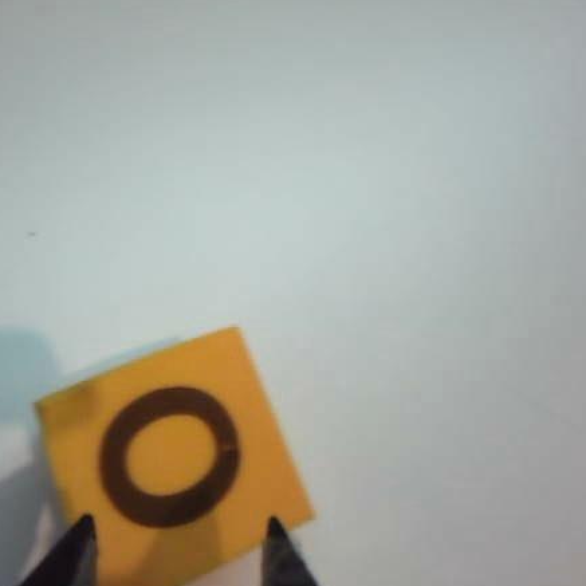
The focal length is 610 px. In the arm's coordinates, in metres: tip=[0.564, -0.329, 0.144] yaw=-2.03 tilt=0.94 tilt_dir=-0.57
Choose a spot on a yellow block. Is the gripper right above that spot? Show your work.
Yellow block: pixel (166, 448)
Going straight down, the gripper lands at: (166, 549)
Gap right in the picture: about -0.002 m
Gap up in the picture: about 0.019 m
Picture right, in the arm's axes = (cos(yaw), sin(yaw)) = (cos(-2.03), sin(-2.03)) = (-0.443, -0.896)
Picture up, in the arm's axes = (-sin(yaw), cos(yaw)) = (0.896, -0.443)
Move = gap right * picture right + gap up * picture up = -0.002 * (-0.443, -0.896) + 0.019 * (0.896, -0.443) = (0.018, -0.007) m
Goal = tip + move = (0.564, -0.329) + (0.018, -0.007) = (0.582, -0.336) m
Distance to move = sqrt(0.018^2 + (-0.007)^2) = 0.019 m
Lined up (within 0.02 m)? 0.019 < 0.02, so yes
